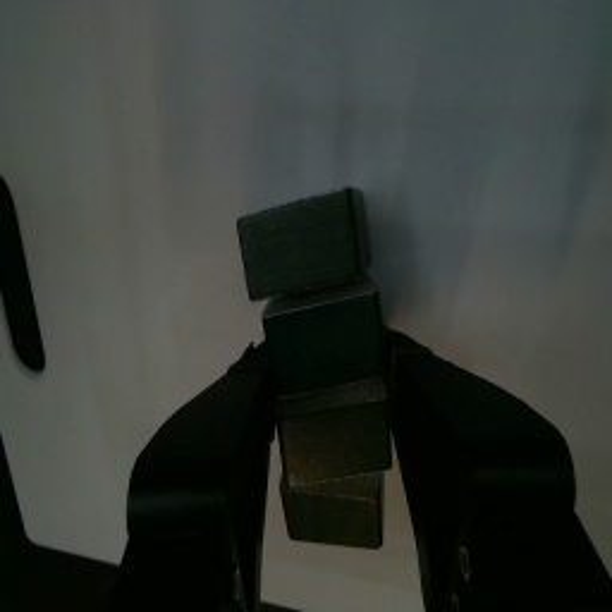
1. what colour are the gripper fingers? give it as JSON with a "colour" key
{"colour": "black"}
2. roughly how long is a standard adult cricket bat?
Just under 1 metre
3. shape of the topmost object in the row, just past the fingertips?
Rectangular block
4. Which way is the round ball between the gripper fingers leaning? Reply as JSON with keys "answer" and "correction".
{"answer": null, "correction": "There's no round ball between the fingers; the objects there are box-shaped blocks."}
5. depth from camera for the spot at pixel (x=460, y=92)
In inches, please. A rough figure will do. Answer in a sentence.
In camera coordinates, the spot at pixel (x=460, y=92) has a depth of 5 inches.
